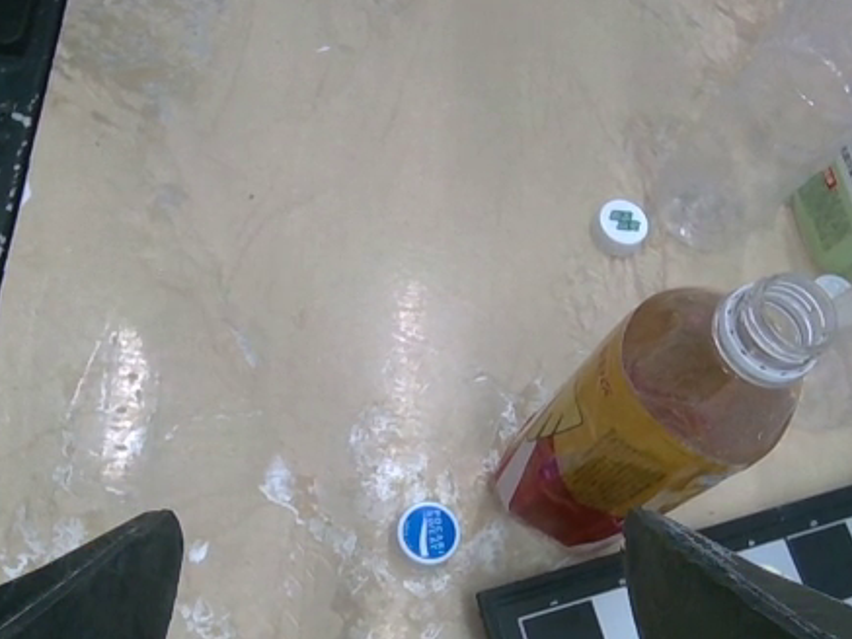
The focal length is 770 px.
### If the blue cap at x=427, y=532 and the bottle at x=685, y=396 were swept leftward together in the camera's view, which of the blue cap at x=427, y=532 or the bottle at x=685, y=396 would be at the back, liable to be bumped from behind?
the bottle

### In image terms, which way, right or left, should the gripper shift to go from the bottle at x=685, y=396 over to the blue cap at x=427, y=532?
left

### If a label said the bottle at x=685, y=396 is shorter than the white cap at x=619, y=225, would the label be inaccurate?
yes

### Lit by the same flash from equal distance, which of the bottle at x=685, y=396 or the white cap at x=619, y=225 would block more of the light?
the bottle

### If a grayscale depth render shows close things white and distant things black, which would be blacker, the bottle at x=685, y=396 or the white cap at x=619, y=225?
the white cap

